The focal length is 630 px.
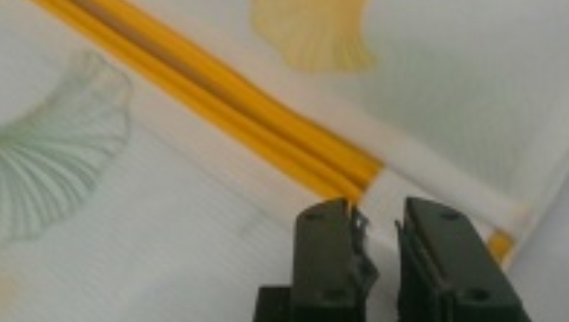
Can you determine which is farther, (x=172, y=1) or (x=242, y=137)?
(x=172, y=1)

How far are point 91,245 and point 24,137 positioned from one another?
0.033 metres

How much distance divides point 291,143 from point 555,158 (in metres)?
0.054

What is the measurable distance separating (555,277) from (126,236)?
84 millimetres

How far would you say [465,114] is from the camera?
0.433 ft

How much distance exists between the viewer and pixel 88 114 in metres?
0.146

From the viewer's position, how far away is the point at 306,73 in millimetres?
143

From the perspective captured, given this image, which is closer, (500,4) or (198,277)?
(198,277)

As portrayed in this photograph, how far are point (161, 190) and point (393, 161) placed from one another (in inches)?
1.90

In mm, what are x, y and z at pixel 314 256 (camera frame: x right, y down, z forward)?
(4, 12, 81)

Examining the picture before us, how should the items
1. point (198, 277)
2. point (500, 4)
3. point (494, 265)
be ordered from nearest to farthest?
point (494, 265) < point (198, 277) < point (500, 4)

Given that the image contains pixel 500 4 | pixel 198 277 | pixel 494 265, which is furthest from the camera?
pixel 500 4

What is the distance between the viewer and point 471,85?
0.136 meters

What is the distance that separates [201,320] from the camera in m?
0.117

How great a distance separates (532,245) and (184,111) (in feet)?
0.257

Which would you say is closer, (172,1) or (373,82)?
(373,82)

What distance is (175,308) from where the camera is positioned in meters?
0.119

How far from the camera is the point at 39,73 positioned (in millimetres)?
154

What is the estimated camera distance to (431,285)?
0.074 meters

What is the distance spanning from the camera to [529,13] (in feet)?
0.475

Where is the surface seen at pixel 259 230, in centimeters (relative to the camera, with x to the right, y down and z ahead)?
(-0.5, 1.4, 12.5)

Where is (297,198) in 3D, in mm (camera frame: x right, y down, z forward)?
(3, 8, 128)
